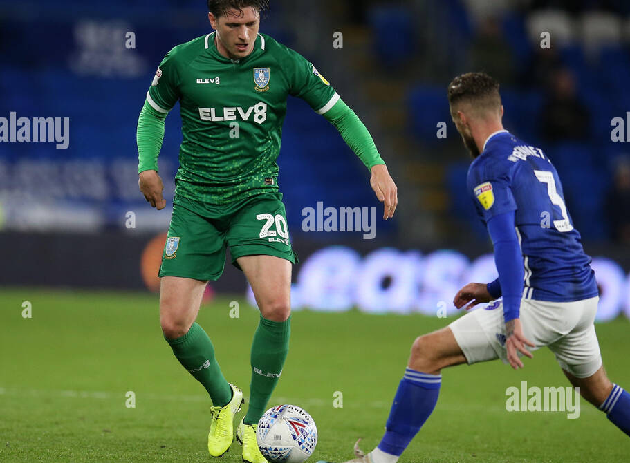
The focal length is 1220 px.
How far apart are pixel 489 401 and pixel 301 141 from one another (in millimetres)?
10654

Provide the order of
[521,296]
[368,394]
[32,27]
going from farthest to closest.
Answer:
1. [32,27]
2. [368,394]
3. [521,296]

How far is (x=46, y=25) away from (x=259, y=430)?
13563mm

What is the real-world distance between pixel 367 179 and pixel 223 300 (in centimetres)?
384

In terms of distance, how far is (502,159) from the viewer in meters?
5.64

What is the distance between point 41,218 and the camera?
17.5m

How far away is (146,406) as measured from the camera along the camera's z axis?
27.0 ft

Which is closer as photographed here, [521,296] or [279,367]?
[521,296]

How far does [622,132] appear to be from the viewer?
1869cm

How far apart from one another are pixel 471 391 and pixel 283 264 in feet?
12.6

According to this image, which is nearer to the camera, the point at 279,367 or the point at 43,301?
the point at 279,367

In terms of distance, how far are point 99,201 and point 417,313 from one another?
16.8 ft

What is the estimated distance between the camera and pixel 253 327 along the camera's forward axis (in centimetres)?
1385

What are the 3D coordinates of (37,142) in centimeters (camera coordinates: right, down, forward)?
(-404, -129, 1789)

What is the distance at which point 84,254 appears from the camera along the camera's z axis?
16718mm

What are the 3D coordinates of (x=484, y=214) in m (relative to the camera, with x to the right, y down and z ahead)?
(0.79, -0.08, 5.64)

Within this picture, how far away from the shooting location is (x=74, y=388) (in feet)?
29.5

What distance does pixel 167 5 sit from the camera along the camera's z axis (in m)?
20.1

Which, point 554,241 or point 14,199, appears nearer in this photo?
point 554,241

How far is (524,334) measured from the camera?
563 cm

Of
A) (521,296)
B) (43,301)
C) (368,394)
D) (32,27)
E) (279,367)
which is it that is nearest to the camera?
(521,296)

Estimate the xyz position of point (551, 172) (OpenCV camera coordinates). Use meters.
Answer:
(1.13, -0.28, 5.83)

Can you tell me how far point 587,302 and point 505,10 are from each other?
16.0m
